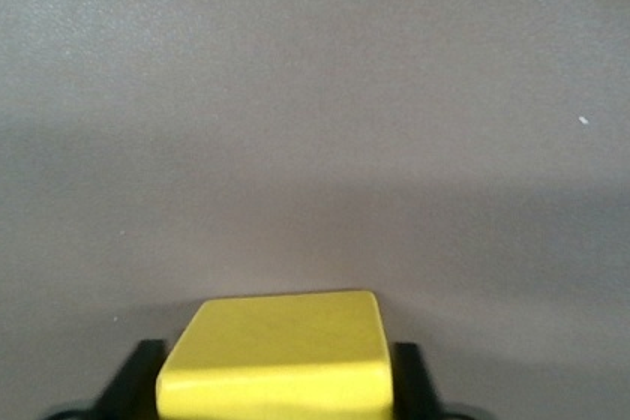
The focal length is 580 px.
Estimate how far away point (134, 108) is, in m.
0.159
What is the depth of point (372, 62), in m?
0.158
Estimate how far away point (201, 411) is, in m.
0.116
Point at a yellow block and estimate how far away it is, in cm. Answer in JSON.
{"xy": [276, 383], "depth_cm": 11.7}
